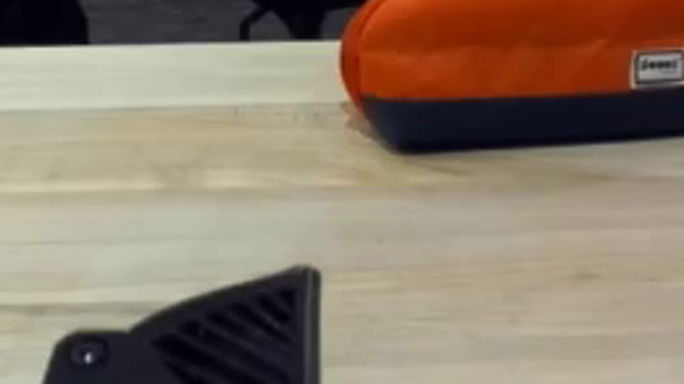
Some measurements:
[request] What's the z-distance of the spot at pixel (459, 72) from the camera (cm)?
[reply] about 53.1cm
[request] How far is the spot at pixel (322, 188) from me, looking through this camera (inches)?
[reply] about 19.3in
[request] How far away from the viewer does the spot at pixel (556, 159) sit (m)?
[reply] about 0.515m
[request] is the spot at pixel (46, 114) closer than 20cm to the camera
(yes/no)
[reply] no
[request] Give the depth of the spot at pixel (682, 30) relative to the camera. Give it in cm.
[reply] about 54.1cm
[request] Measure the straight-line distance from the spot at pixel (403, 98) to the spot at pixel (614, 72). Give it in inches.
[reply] about 4.7in
